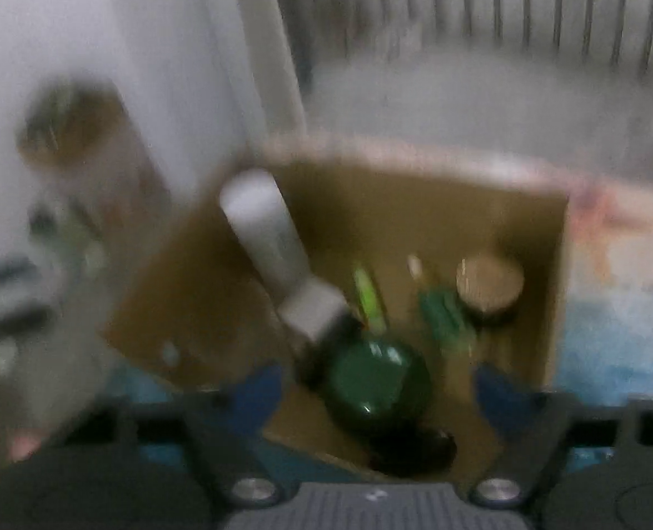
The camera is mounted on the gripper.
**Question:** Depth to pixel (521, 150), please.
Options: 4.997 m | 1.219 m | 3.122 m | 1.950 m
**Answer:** 1.219 m

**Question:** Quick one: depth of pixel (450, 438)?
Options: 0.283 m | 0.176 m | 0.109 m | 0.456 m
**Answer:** 0.283 m

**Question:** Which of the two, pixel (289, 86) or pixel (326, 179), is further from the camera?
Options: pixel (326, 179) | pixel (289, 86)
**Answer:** pixel (289, 86)

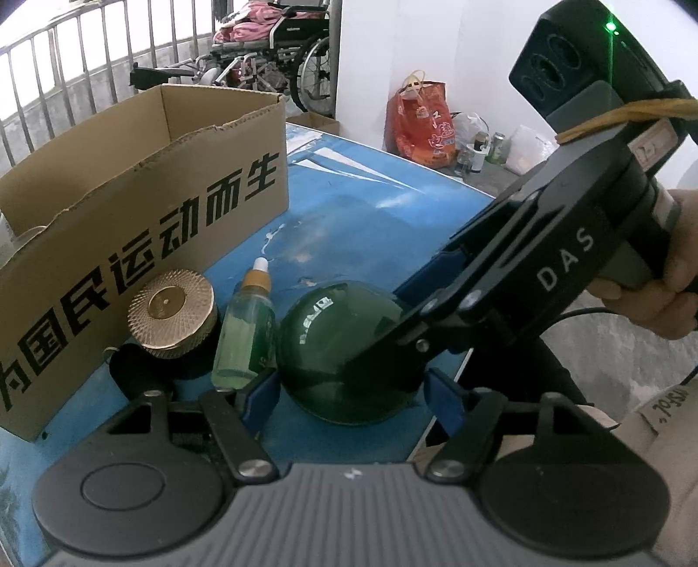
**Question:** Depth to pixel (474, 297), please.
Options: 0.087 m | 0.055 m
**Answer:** 0.087 m

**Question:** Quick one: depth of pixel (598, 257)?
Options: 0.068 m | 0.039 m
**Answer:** 0.068 m

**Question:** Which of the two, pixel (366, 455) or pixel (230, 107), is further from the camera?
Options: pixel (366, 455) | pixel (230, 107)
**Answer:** pixel (230, 107)

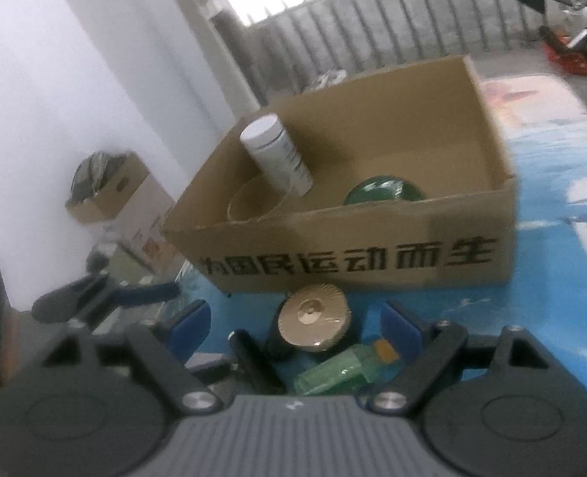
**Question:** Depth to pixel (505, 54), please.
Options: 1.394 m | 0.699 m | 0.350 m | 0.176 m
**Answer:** 1.394 m

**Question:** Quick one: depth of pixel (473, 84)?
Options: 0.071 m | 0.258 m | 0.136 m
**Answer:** 0.258 m

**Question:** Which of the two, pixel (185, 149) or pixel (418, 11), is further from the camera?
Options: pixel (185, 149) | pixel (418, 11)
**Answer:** pixel (418, 11)

